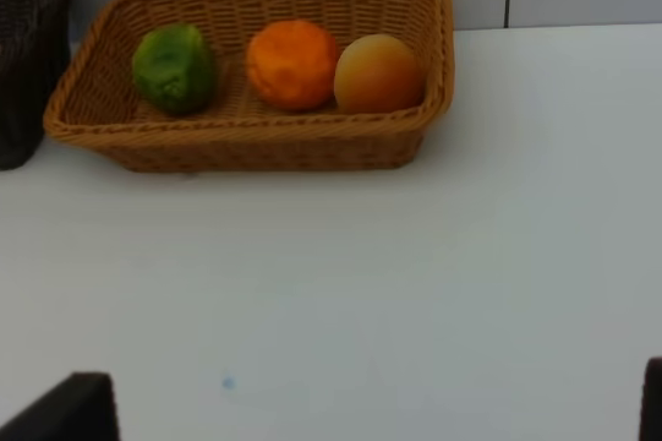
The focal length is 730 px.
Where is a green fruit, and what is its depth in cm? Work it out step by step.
Location: (174, 63)
Edges: (174, 25), (174, 114)
Size in pixels = 114 − 25 = 89 px
Physical size ≈ 6.9 cm
Depth = focal length × physical size / size in pixels = 730 × 6.9 / 89 = 56.6 cm
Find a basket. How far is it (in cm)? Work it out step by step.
Location: (98, 112)
Edges: (60, 82), (453, 68)
Size in pixels = √((453 − 60)² + (82 − 68)²) = 393 px
Physical size ≈ 29.5 cm
Depth = focal length × physical size / size in pixels = 730 × 29.5 / 393 = 54.8 cm
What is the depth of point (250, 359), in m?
0.46
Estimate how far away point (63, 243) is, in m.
0.54
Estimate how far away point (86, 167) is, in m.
0.60
